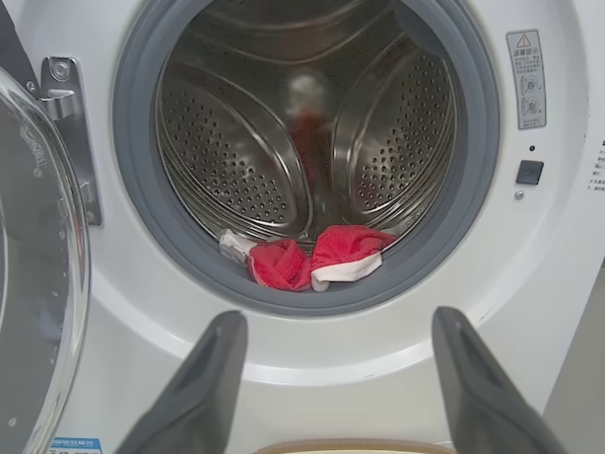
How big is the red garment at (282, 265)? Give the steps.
Real span: about 6.6 cm
Opposite edges: (248, 265), (309, 265)
Span in pixels = 309 - 248 = 61 px
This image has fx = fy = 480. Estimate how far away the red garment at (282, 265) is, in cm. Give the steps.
Distance = focal length * real span / span in pixels = 480 * 6.6 / 61 = 51.9 cm
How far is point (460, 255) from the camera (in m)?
0.482
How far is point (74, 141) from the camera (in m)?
0.391
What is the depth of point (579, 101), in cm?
41.0
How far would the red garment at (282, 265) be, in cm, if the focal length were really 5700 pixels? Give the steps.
Distance = focal length * real span / span in pixels = 5700 * 6.6 / 61 = 616.7 cm
